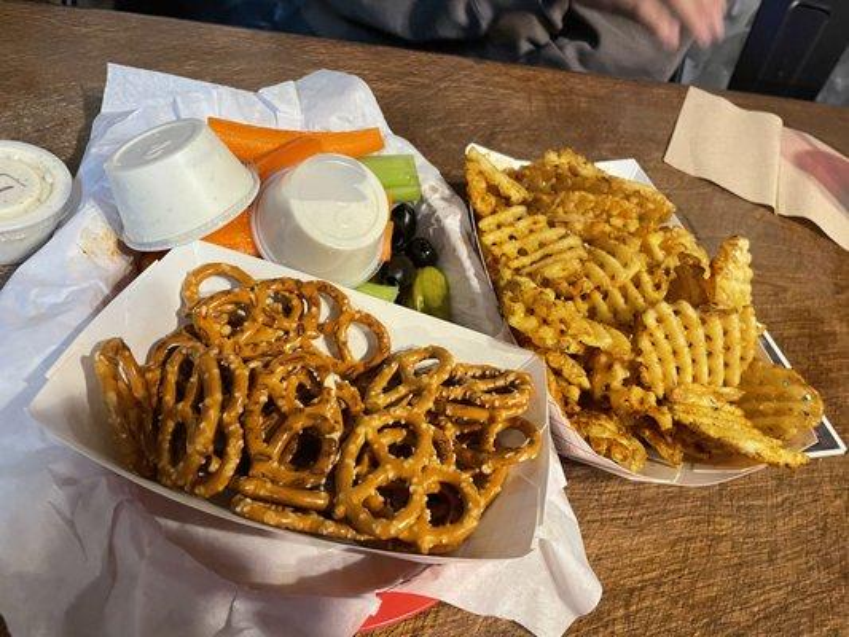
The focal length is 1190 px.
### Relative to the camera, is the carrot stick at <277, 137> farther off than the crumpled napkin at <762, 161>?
No.

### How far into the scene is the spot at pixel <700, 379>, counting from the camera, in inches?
I'd say 21.6 inches.

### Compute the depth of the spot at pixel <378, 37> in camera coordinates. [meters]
The camera is 0.769 meters from the spot at pixel <378, 37>.

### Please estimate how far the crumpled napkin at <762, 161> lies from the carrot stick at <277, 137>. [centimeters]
I'd say 33.3 centimeters.

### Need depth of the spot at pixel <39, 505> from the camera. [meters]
Estimated at 0.462 meters.

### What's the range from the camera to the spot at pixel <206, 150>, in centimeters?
Estimated at 53.7 centimeters.

